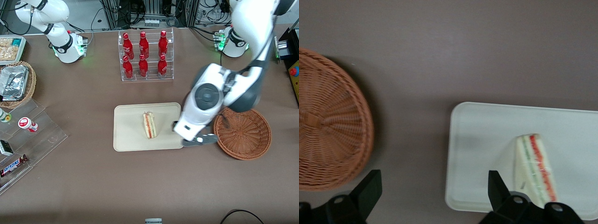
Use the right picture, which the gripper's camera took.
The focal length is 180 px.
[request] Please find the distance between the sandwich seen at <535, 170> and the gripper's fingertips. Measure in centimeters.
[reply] 25.8 cm
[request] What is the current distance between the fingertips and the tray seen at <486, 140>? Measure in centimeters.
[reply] 25.7 cm
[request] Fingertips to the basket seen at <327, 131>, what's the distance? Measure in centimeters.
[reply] 34.5 cm
